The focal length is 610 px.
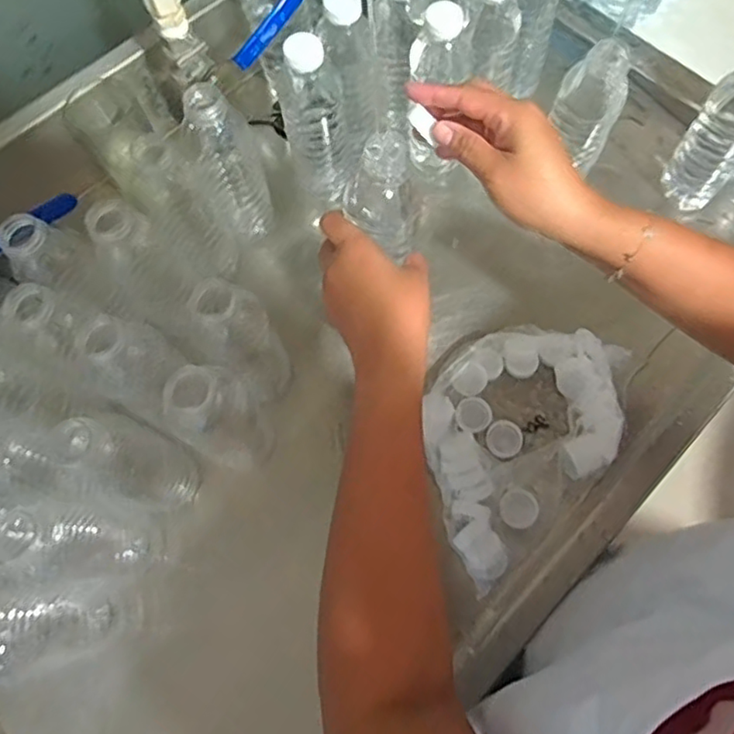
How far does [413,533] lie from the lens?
38.0 cm

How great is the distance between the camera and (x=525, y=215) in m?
0.382

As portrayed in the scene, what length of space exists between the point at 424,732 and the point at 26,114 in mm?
579

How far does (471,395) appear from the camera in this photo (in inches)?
21.42

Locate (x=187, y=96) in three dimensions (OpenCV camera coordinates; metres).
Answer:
(-0.138, -0.211, 0.472)

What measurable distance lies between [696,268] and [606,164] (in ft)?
0.950

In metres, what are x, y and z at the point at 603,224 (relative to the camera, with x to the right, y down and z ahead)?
(0.151, -0.091, 0.374)

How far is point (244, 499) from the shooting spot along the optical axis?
54.8cm

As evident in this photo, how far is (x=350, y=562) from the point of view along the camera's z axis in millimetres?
359

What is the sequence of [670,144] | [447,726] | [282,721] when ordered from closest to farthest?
[447,726] → [282,721] → [670,144]

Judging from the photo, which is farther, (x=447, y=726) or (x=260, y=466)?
(x=260, y=466)

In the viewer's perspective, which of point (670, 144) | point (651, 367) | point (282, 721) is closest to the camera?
point (282, 721)

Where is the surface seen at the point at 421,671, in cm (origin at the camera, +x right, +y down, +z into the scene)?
(3.0, 16.4, 33.5)

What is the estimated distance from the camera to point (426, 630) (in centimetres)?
35.2

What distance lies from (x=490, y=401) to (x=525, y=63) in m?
0.340

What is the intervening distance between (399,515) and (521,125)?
0.255 meters

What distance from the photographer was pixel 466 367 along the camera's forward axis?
0.540 m

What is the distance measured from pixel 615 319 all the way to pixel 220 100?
40.1cm

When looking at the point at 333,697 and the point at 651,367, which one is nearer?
the point at 333,697

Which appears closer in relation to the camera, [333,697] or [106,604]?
[333,697]

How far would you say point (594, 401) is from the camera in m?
0.516

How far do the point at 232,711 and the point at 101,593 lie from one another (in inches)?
5.55

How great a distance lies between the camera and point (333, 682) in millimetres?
329
